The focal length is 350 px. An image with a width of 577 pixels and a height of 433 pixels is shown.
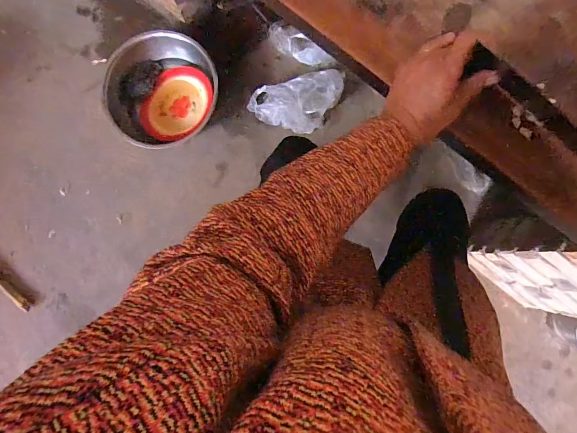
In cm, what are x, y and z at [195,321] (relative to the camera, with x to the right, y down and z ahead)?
(-5.4, 6.1, 20.1)

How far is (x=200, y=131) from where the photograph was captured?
1018mm

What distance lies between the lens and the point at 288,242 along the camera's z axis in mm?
288

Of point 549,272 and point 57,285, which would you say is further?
point 57,285

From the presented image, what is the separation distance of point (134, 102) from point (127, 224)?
364mm

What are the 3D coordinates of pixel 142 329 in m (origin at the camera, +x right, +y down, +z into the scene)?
(-0.079, 0.061, 0.189)

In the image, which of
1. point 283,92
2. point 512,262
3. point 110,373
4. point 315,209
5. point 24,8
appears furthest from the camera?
point 24,8

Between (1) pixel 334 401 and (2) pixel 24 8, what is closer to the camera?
(1) pixel 334 401

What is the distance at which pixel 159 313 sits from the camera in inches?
7.84

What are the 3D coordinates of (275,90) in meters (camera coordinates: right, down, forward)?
(-0.037, -0.353, 0.974)

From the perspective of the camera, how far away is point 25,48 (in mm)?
1297

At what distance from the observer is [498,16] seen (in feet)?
1.286

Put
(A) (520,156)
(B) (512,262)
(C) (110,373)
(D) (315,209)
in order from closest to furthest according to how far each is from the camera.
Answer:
(C) (110,373), (D) (315,209), (A) (520,156), (B) (512,262)

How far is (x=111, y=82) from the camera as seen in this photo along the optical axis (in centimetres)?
100.0

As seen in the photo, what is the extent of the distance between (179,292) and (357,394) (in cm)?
12.4

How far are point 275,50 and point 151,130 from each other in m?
0.435

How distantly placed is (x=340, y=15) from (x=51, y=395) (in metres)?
0.429

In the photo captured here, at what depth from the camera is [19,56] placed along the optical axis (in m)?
1.296

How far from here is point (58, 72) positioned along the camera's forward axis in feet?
4.463

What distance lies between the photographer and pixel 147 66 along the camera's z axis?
1.005 metres

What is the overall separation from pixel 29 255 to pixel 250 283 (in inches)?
42.73

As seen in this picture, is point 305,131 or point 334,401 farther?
point 305,131

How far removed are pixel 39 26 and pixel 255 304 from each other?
159.3 cm
